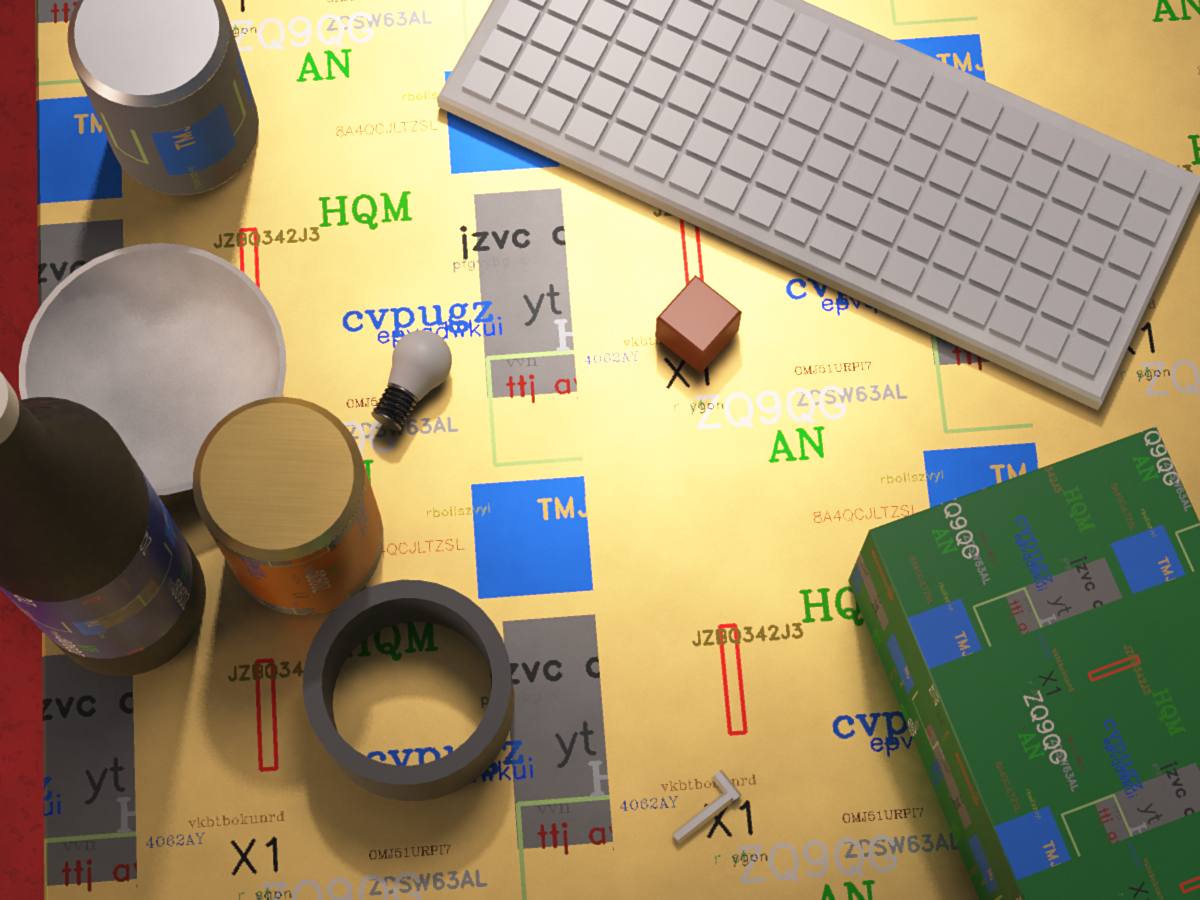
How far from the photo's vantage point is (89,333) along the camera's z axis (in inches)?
45.76

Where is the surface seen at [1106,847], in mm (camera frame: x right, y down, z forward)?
(212, 166, 1009)

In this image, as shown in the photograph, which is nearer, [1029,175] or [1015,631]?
[1015,631]

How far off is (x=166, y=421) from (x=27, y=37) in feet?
3.274

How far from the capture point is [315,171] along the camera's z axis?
119.9cm

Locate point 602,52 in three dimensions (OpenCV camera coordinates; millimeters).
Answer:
(1, -198, 1200)

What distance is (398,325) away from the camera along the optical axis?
1.175 m

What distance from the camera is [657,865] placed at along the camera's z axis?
1099 millimetres

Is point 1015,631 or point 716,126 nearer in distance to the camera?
point 1015,631

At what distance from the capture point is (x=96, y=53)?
1096mm

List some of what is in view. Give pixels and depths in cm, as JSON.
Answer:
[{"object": "bulb", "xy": [412, 375], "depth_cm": 114.1}, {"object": "hex key", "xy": [710, 808], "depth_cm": 110.1}]

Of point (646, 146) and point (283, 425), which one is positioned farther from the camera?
point (646, 146)

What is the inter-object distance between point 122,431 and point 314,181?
0.517 ft

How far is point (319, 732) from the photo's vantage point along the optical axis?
1.068m

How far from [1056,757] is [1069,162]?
318 millimetres

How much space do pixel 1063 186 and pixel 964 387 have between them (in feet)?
0.365

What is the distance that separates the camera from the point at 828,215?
1.176m

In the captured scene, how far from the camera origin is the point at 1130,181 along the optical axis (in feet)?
3.869
